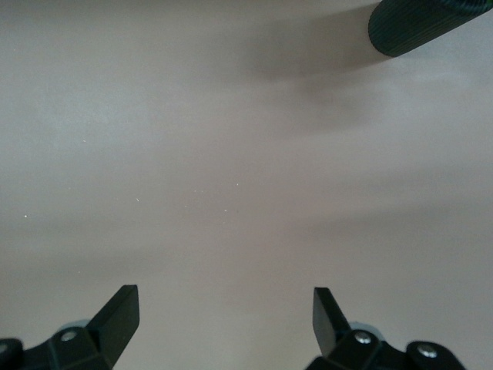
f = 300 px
Question: how much to nudge the hand left or right for the black ribbed cylinder at column 403, row 25
Roughly is fine.
Answer: Approximately 23 cm to the right.

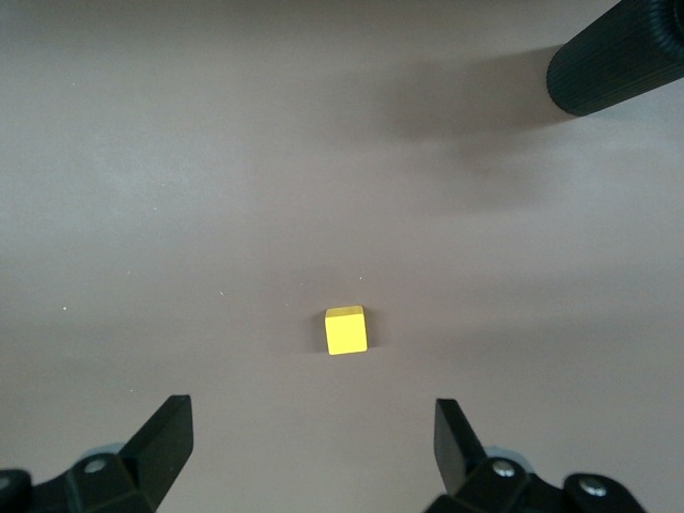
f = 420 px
Question: how much to nudge the hand left or right for the black ribbed cylinder at column 627, row 53
Roughly is fine.
Answer: Approximately 28 cm to the right.

